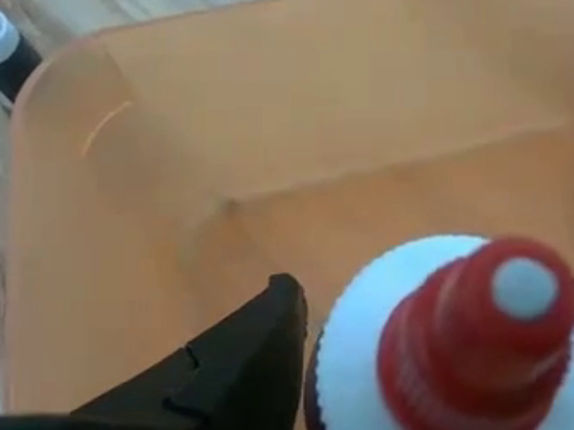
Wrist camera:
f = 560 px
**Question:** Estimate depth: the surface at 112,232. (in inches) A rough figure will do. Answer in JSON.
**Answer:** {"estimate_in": 5}

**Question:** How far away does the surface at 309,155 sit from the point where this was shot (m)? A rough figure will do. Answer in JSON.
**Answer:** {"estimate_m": 0.16}

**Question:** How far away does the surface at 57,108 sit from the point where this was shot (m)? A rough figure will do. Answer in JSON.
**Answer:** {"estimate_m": 0.12}

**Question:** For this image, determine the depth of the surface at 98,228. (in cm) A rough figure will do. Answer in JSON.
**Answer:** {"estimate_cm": 13}

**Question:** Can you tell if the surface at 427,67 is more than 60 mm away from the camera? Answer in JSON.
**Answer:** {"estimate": true}

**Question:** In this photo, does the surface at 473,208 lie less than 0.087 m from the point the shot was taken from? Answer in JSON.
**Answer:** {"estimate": false}

